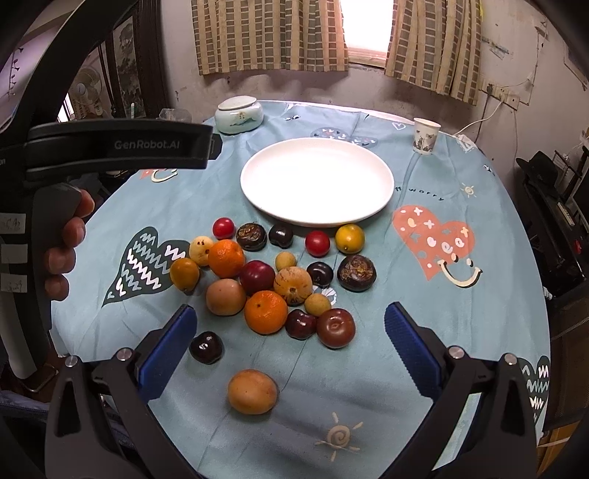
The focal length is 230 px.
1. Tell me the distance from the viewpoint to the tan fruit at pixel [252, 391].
15.9 cm
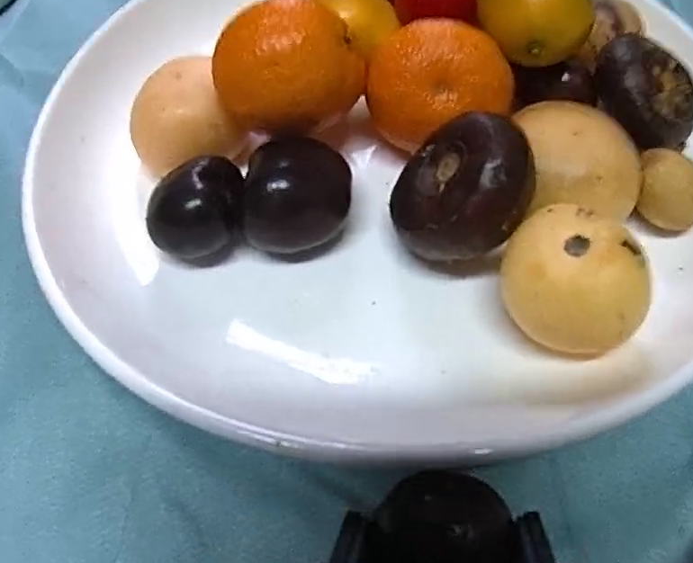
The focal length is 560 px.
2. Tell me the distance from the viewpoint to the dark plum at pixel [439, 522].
10.4 cm
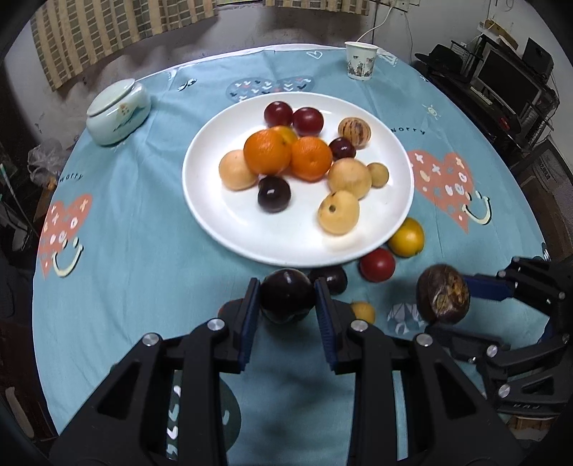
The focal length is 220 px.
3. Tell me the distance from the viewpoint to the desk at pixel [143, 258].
19.3 cm
